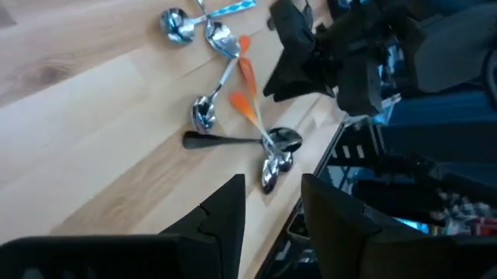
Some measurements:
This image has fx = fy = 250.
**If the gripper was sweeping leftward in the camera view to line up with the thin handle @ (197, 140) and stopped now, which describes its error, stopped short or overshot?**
Stopped short.

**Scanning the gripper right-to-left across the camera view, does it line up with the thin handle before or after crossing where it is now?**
After.

